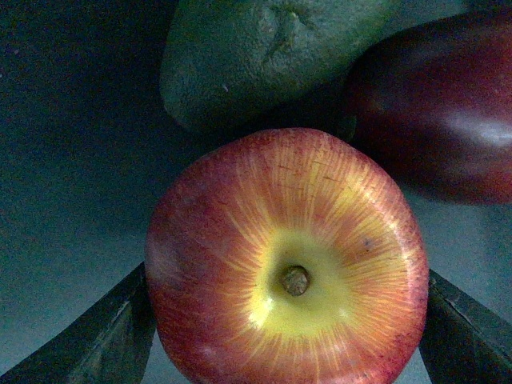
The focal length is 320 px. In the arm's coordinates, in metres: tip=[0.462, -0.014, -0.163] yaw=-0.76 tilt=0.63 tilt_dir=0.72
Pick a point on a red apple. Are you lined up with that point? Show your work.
Red apple: at (288, 264)
Spot straight below the gripper: (281, 267)
Gap right in the picture ≈ -0.003 m
Gap up in the picture ≈ 0.004 m
Picture right, in the arm's axes = (cos(yaw), sin(yaw)) = (cos(-0.76), sin(-0.76)) = (0.725, -0.689)
Picture up, in the arm's axes = (-sin(yaw), cos(yaw)) = (0.689, 0.725)
Move = gap right × picture right + gap up × picture up = -0.003 × (0.725, -0.689) + 0.004 × (0.689, 0.725) = (0.001, 0.005) m
Target = tip + move = (0.462, -0.014) + (0.001, 0.005) = (0.463, -0.009) m
Distance to move = √(0.001² + 0.005²) = 0.005 m
Lined up (within 0.02 m)? 0.005 < 0.02, so yes
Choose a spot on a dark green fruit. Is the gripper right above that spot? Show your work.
Dark green fruit: at (264, 57)
Spot straight below the gripper: (281, 267)
Gap right in the picture ≈ -0.007 m
Gap up in the picture ≈ 0.061 m
Picture right, in the arm's axes = (cos(yaw), sin(yaw)) = (cos(-0.76), sin(-0.76)) = (0.725, -0.689)
Picture up, in the arm's axes = (-sin(yaw), cos(yaw)) = (0.689, 0.725)
Move = gap right × picture right + gap up × picture up = -0.007 × (0.725, -0.689) + 0.061 × (0.689, 0.725) = (0.037, 0.049) m
Target = tip + move = (0.462, -0.014) + (0.037, 0.049) = (0.499, 0.035) m
Distance to move = √(0.037² + 0.049²) = 0.061 m
Lined up (within 0.02 m)? 0.061 ≥ 0.02, so no
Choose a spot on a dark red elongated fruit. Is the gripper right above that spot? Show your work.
Dark red elongated fruit: at (436, 104)
Spot straight below the gripper: (281, 267)
Gap right in the picture ≈ 0.041 m
Gap up in the picture ≈ 0.047 m
Picture right, in the arm's axes = (cos(yaw), sin(yaw)) = (cos(-0.76), sin(-0.76)) = (0.725, -0.689)
Picture up, in the arm's axes = (-sin(yaw), cos(yaw)) = (0.689, 0.725)
Move = gap right × picture right + gap up × picture up = 0.041 × (0.725, -0.689) + 0.047 × (0.689, 0.725) = (0.062, 0.006) m
Target = tip + move = (0.462, -0.014) + (0.062, 0.006) = (0.524, -0.008) m
Distance to move = √(0.062² + 0.006²) = 0.062 m
Lined up (within 0.02 m)? 0.062 ≥ 0.02, so no
